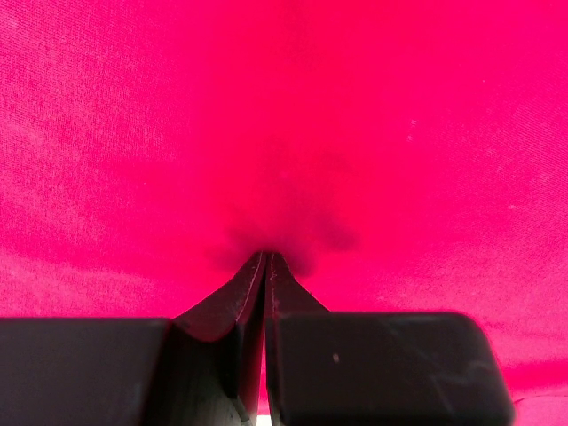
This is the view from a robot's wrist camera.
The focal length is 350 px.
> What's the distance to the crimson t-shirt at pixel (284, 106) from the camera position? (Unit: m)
0.115
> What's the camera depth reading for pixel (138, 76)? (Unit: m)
0.106
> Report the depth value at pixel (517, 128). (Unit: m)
0.125
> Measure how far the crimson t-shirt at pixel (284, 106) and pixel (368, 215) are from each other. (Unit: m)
0.057
